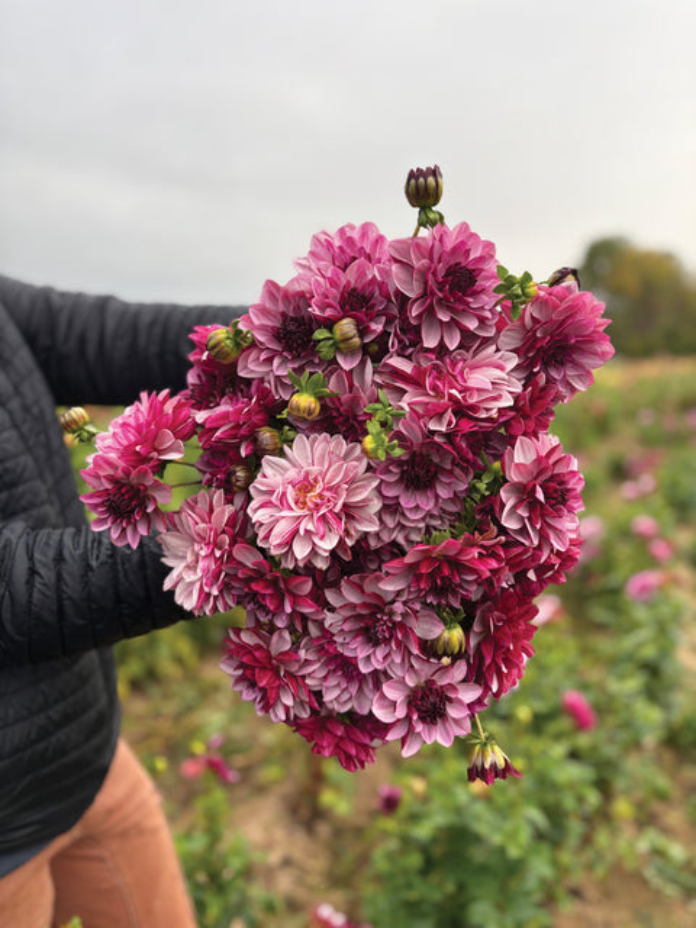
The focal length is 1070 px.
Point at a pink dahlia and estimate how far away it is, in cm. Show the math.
Pixel: (454, 387)
Edge pixels: (386, 387), (521, 386)
Size in pixels = √((521 − 386)² + (387 − 386)²) = 135 px
Actual size ≈ 8.8 cm
Distance from the camera = focal length × actual size / size in pixels = 1070 × 8.8 / 135 = 69.7 cm
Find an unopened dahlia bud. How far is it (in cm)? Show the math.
Pixel: (489, 761)
Edge pixels: (473, 741), (503, 779)
Size in pixels = √((503 − 473)² + (779 − 741)²) = 48 px
Actual size ≈ 3.4 cm
Distance from the camera = focal length × actual size / size in pixels = 1070 × 3.4 / 48 = 75.8 cm
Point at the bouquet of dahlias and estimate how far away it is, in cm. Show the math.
Pixel: (370, 480)
Edge pixels: (305, 737), (440, 171)
Size in pixels = √((440 − 305)² + (737 − 171)²) = 582 px
Actual size ≈ 39.5 cm
Distance from the camera = focal length × actual size / size in pixels = 1070 × 39.5 / 582 = 72.6 cm
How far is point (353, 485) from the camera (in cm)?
70.7
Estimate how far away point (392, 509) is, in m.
0.723
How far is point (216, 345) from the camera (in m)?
0.739
